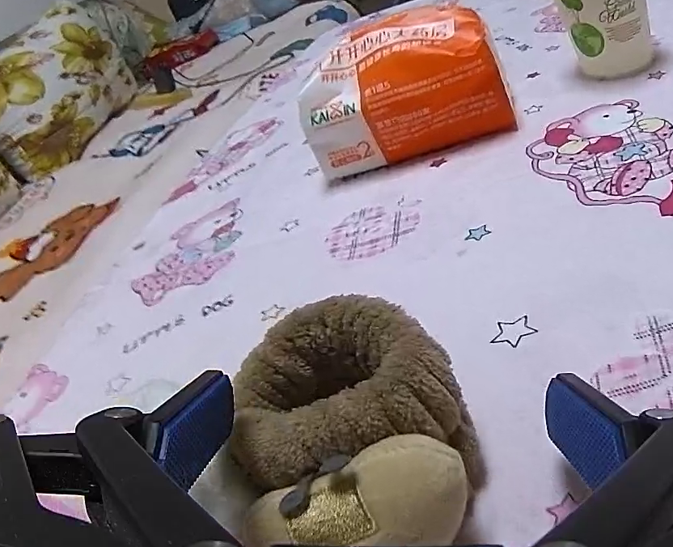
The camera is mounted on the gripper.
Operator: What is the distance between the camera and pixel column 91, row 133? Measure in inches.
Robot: about 50 in
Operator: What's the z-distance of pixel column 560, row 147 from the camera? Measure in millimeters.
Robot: about 272 mm
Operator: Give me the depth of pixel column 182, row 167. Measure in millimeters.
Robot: about 829 mm
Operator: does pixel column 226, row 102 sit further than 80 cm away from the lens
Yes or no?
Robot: yes
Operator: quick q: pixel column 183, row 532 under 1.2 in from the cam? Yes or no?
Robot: no
